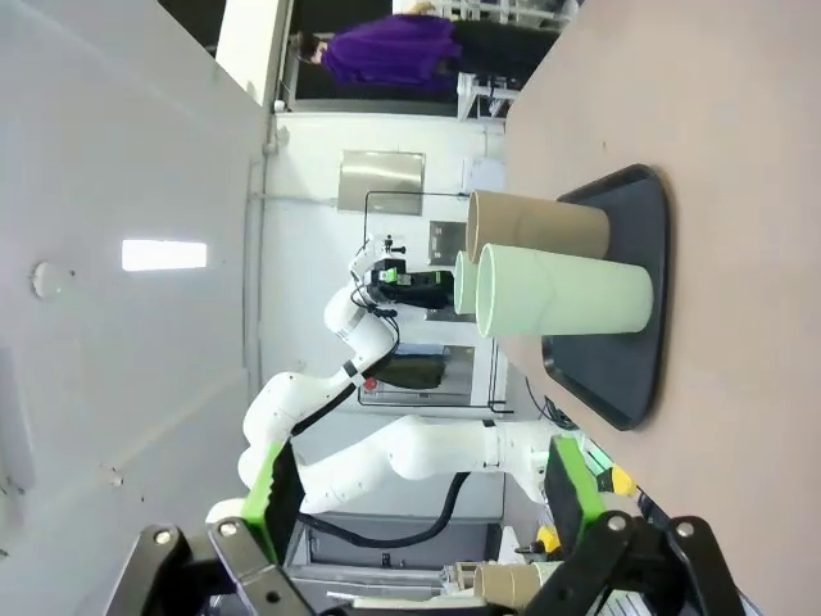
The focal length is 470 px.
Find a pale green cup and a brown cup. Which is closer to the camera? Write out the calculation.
Pale green cup: at (531, 291), depth ≈ 38.3 cm
Brown cup: at (503, 218), depth ≈ 48.0 cm
Depths: 38.3 < 48.0
Closer: pale green cup
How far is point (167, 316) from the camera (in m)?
2.731
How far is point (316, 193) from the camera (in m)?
4.366
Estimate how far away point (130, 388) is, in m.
2.287
